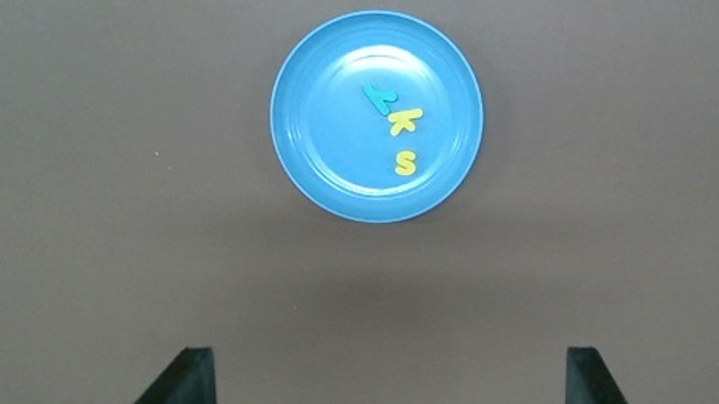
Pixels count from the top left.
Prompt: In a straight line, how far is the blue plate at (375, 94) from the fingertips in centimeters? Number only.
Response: 41.6

